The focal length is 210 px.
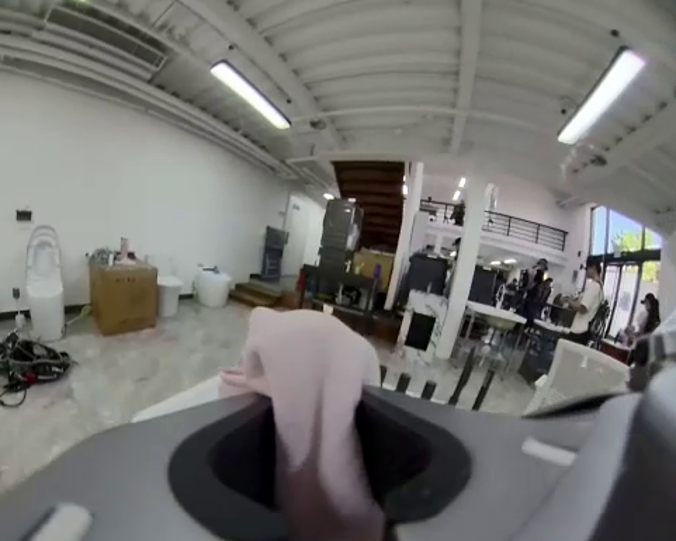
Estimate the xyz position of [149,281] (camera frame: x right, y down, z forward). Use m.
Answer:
(-1.835, 0.084, 1.596)

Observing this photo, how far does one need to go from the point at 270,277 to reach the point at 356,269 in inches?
84.26

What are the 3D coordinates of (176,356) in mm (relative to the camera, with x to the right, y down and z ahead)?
(-1348, 714, 1382)

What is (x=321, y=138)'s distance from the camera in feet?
10.163

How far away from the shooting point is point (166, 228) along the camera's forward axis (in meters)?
2.279

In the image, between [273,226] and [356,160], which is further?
[273,226]

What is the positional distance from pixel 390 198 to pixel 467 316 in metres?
2.475

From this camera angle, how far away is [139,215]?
1909 mm

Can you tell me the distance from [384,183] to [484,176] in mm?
1726

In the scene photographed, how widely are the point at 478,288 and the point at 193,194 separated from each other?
429.2cm

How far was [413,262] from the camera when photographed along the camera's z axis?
3.073 meters

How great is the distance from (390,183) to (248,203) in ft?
8.594

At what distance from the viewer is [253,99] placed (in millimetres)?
1713

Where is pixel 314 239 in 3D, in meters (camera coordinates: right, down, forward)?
(-0.684, -0.907, 6.068)

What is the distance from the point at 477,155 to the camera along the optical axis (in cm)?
242.9

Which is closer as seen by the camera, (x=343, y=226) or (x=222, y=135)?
(x=222, y=135)

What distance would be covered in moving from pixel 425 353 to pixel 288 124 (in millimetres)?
3161

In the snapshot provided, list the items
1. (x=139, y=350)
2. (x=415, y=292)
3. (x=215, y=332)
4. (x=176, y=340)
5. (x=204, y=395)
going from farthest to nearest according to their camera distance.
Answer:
(x=415, y=292), (x=215, y=332), (x=176, y=340), (x=139, y=350), (x=204, y=395)

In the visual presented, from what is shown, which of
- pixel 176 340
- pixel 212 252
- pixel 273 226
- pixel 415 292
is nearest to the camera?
pixel 176 340

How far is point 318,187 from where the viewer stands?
4.810 m

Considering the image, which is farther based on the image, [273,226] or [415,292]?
[273,226]

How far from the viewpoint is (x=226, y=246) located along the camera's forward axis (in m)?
3.357

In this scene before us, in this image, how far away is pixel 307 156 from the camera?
3.369m
